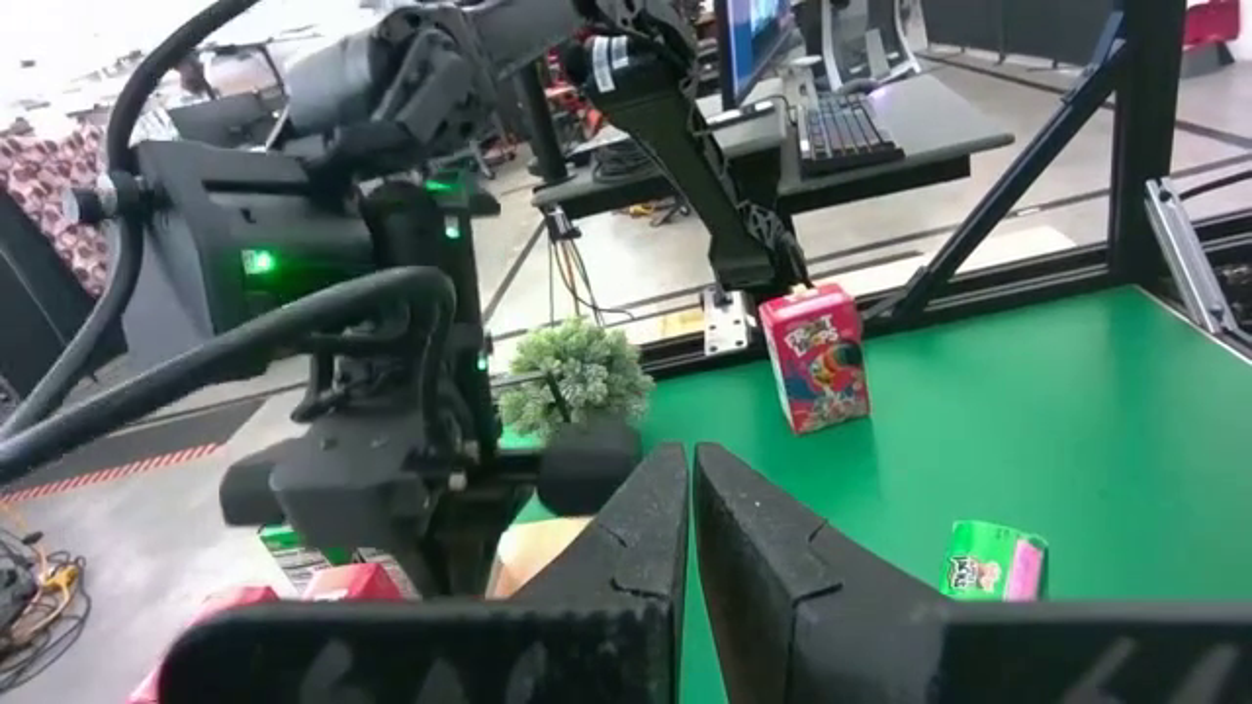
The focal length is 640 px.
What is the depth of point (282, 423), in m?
3.019
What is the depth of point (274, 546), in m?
0.397
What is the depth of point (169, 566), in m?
2.240
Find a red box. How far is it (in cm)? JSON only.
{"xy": [810, 321], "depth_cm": 53.3}
